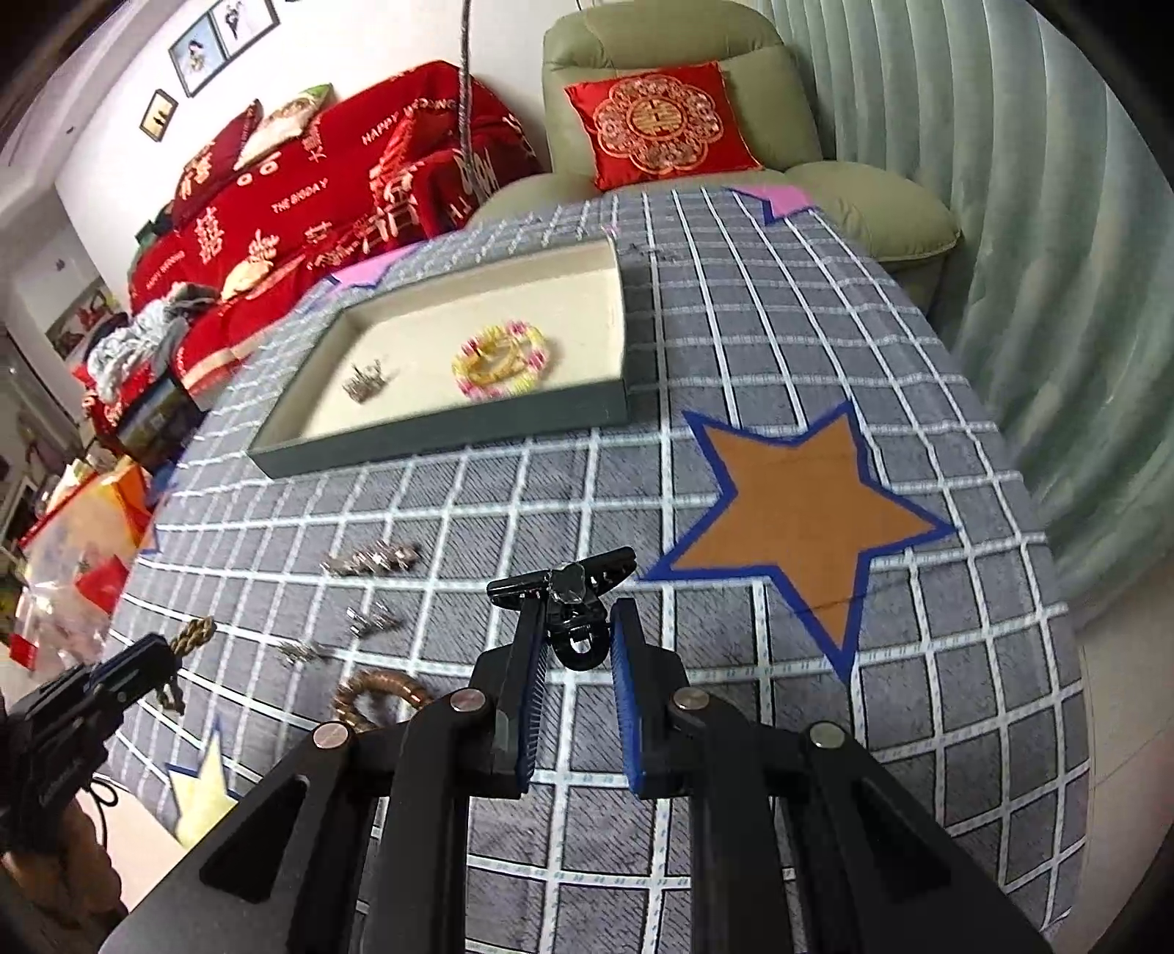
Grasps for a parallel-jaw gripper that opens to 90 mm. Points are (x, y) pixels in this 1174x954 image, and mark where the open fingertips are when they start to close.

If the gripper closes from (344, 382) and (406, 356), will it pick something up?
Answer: No

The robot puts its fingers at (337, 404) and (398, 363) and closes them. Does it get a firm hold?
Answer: Yes

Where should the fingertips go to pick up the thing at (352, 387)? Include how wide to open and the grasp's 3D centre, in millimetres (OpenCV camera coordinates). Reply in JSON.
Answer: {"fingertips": [[332, 407], [404, 369]], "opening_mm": 72, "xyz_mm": [-173, -95, 341]}

